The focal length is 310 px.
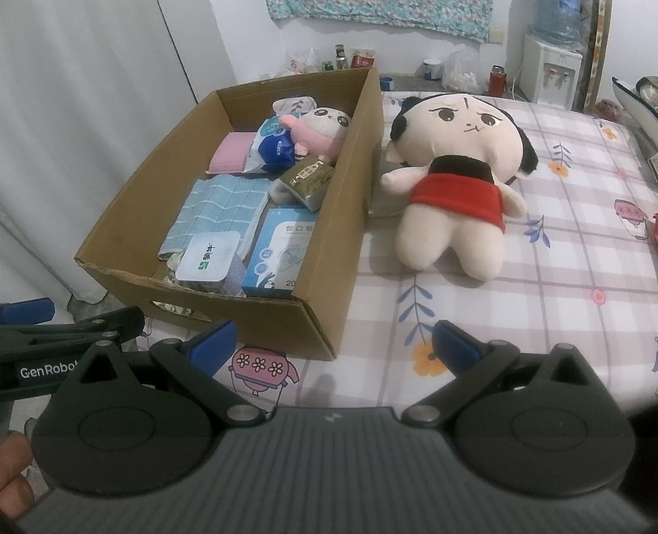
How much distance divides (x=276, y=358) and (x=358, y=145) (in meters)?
0.21

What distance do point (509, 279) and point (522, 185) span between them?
6.11 inches

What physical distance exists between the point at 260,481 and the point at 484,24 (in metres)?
1.87

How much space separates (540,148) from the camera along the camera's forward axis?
37.5 cm

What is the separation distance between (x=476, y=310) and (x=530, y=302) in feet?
0.19

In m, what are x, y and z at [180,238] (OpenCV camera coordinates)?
(-0.198, -0.026, 0.356)

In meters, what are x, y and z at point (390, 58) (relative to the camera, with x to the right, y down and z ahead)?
(0.321, -1.166, 1.496)

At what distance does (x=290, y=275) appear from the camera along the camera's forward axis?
11.57 inches

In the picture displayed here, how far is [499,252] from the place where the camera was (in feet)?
0.80

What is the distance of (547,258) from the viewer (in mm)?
265

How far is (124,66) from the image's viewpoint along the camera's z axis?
893 millimetres

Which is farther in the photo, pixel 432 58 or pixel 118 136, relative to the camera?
pixel 432 58

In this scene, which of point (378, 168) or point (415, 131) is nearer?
point (415, 131)

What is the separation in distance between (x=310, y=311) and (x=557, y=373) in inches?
5.61

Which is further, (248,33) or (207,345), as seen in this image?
(248,33)

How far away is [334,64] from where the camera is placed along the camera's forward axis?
1549 millimetres

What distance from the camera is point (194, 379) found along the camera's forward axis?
0.06 metres

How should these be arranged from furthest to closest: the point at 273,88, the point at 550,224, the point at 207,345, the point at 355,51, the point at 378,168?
the point at 355,51, the point at 273,88, the point at 378,168, the point at 550,224, the point at 207,345

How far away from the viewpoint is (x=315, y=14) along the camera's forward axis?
134.3cm

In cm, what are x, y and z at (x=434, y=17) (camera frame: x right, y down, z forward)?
(53.3, -129.2, 119.8)

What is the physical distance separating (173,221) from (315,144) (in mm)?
222

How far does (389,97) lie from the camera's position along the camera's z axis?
522mm

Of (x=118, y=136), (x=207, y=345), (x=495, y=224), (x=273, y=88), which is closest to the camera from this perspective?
(x=207, y=345)
